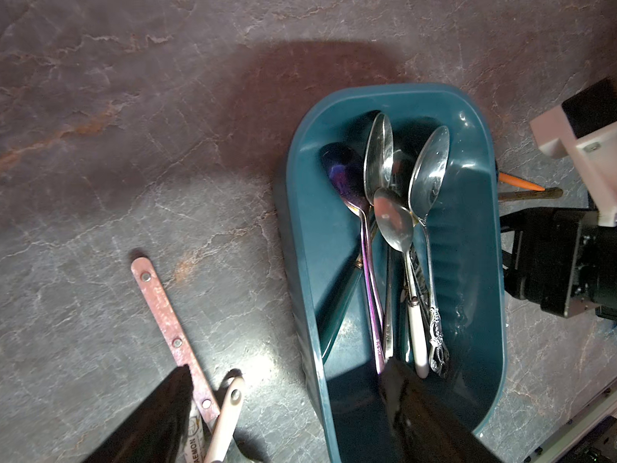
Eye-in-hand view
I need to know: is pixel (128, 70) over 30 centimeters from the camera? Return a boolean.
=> False
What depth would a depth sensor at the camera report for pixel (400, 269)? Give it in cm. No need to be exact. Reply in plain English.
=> It's about 25 centimeters away.
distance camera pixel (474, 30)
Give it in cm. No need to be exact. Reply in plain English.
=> Depth: 28 centimeters.
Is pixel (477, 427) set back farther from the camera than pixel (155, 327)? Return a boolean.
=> True
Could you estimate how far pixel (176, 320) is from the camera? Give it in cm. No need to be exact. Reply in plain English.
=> Maybe 17 centimeters.
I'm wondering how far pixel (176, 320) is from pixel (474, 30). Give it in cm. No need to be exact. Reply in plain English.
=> Roughly 38 centimeters in a straight line.
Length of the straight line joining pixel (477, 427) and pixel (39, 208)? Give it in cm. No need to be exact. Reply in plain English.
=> The distance is about 33 centimeters.
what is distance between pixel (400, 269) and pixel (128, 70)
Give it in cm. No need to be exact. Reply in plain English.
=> Roughly 25 centimeters.
